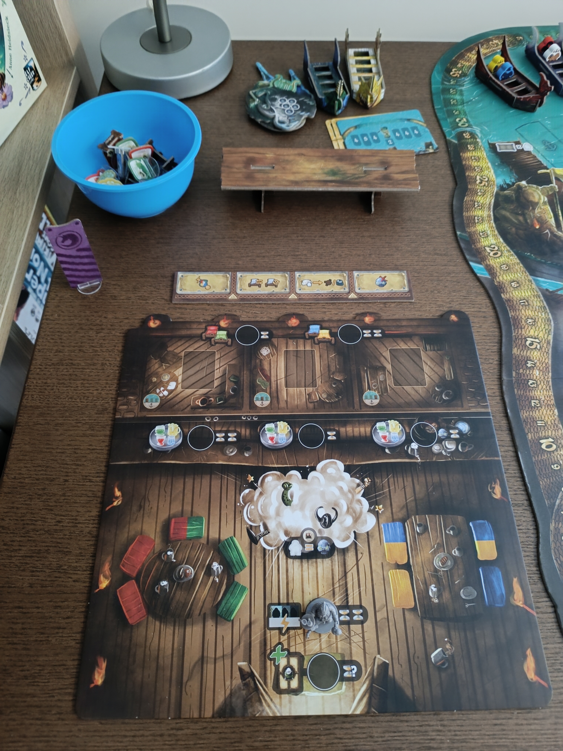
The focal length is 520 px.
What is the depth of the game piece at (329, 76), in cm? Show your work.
Edges: (305, 41), (321, 108)
Actual span ≈ 7.2 cm
Apparent span = √((321 − 305)² + (108 − 41)²) = 69 px
Distance from the camera = focal length × actual span / apparent span = 520 × 7.2 / 69 = 54.3 cm
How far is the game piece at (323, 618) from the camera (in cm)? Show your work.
Edges: (300, 620), (339, 620)
Actual span ≈ 2.2 cm
Apparent span = 339 − 300 = 39 px
Distance from the camera = focal length × actual span / apparent span = 520 × 2.2 / 39 = 29.3 cm
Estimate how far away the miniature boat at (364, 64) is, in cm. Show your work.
Edges: (346, 29), (370, 108)
Actual span ≈ 8.6 cm
Apparent span = √((370 − 346)² + (108 − 29)²) = 83 px
Distance from the camera = focal length × actual span / apparent span = 520 × 8.6 / 83 = 53.9 cm
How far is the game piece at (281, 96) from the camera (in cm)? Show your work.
Edges: (246, 101), (315, 101)
Actual span ≈ 7.2 cm
Apparent span = 315 − 246 = 69 px
Distance from the camera = focal length × actual span / apparent span = 520 × 7.2 / 69 = 54.3 cm
